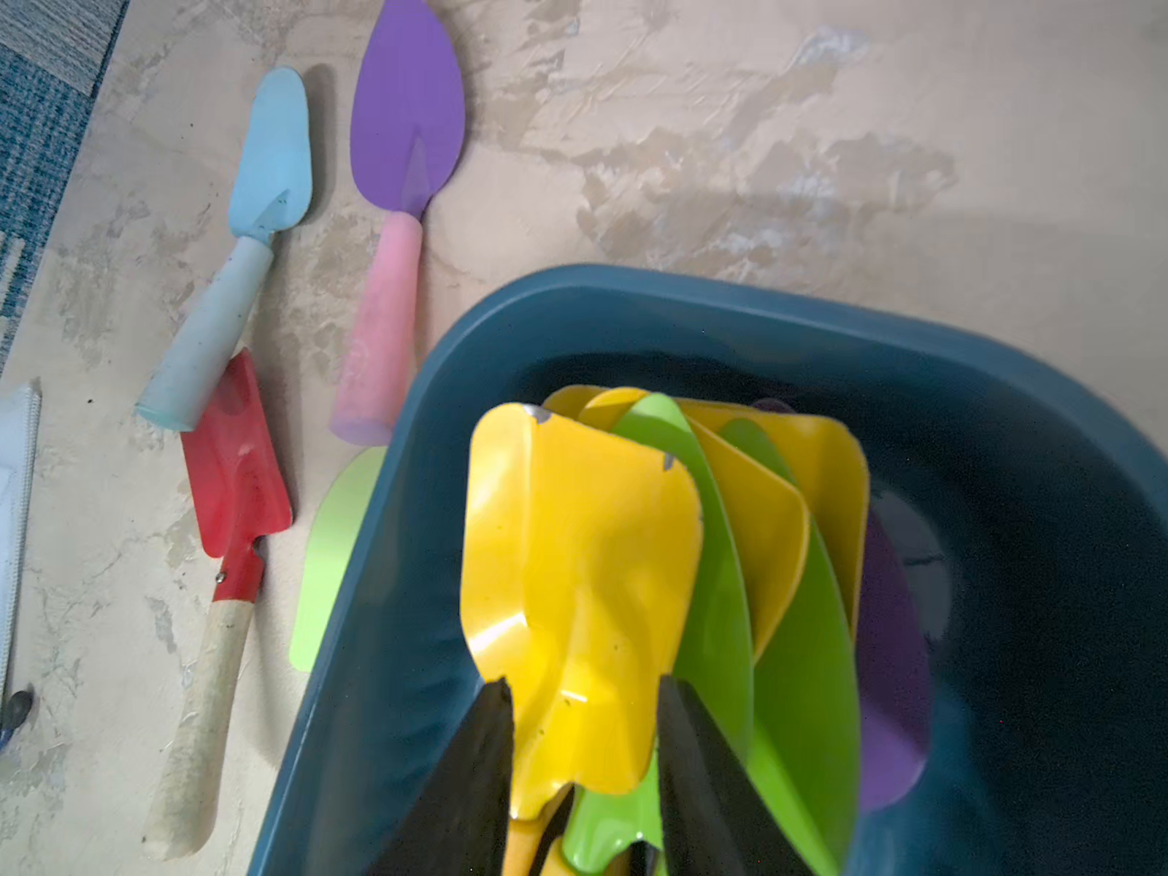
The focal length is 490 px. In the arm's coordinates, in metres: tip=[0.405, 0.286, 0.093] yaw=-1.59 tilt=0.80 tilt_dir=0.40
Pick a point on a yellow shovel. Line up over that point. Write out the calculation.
Yellow shovel: pixel (581, 578)
Spot straight below the gripper: (622, 688)
Offset right in the picture ≈ -0.009 m
Offset up in the picture ≈ 0.023 m
Picture right, in the arm's axes = (cos(yaw), sin(yaw)) = (cos(-1.59), sin(-1.59)) = (-0.019, -1.000)
Picture up, in the arm's axes = (-sin(yaw), cos(yaw)) = (1.000, -0.019)
Move = offset right × picture right + offset up × picture up = -0.009 × (-0.019, -1.000) + 0.023 × (1.000, -0.019) = (0.023, 0.009) m
Goal = tip + move = (0.405, 0.286) + (0.023, 0.009) = (0.428, 0.295) m
Length of the move = √(0.023² + 0.009²) = 0.025 m
Lined up before moving (within 0.02 m)? 0.025 ≥ 0.02, so no
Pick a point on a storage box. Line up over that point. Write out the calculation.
Storage box: pixel (1026, 396)
Spot straight below the gripper: (622, 688)
Offset right in the picture ≈ 0.079 m
Offset up in the picture ≈ 0.053 m
Picture right, in the arm's axes = (cos(yaw), sin(yaw)) = (cos(-1.59), sin(-1.59)) = (-0.019, -1.000)
Picture up, in the arm's axes = (-sin(yaw), cos(yaw)) = (1.000, -0.019)
Move = offset right × picture right + offset up × picture up = 0.079 × (-0.019, -1.000) + 0.053 × (1.000, -0.019) = (0.051, -0.080) m
Goal = tip + move = (0.405, 0.286) + (0.051, -0.080) = (0.456, 0.206) m
Length of the move = √(0.051² + (-0.080)²) = 0.095 m
Lined up before moving (within 0.02 m)? 0.095 ≥ 0.02, so no
